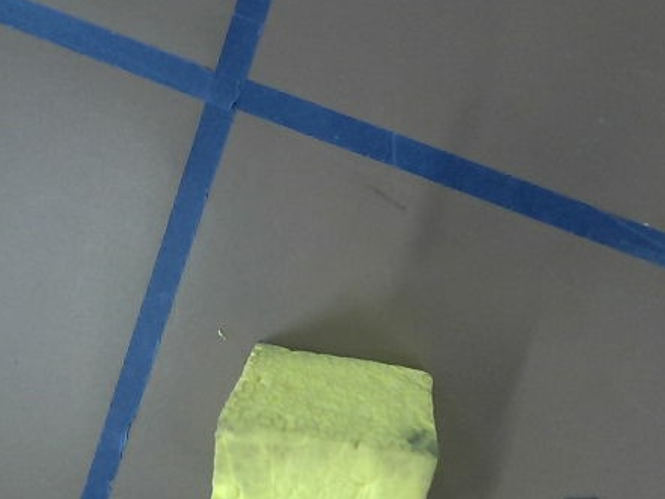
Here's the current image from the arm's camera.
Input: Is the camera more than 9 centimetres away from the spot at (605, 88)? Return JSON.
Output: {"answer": true}
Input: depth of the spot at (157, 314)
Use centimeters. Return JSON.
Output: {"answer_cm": 23.5}
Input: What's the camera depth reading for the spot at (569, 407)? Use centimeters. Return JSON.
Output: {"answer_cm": 23.1}
